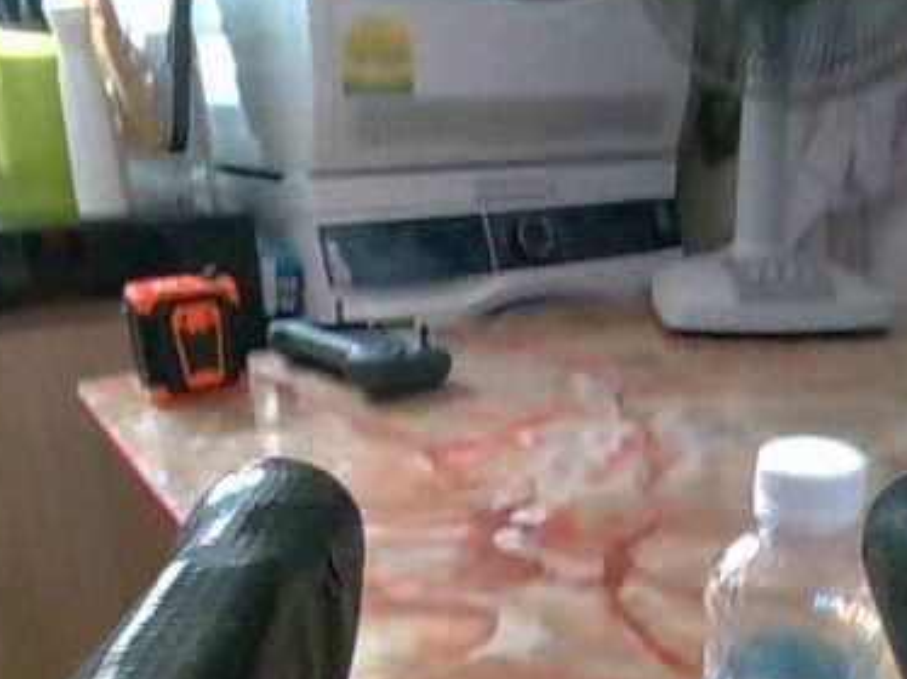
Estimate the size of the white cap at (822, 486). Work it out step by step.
Actual span ~ 3.0 cm
Endpoints: (755, 486), (866, 486)
Span in the image = 866 - 755 = 111 px
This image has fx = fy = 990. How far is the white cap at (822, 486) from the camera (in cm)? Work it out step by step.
Depth = focal length * actual span / span in the image = 990 * 3.0 / 111 = 26.8 cm
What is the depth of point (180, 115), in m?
1.185
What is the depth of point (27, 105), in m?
1.135
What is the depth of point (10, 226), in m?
1.101
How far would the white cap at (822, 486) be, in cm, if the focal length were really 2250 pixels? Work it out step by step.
Depth = focal length * actual span / span in the image = 2250 * 3.0 / 111 = 60.8 cm
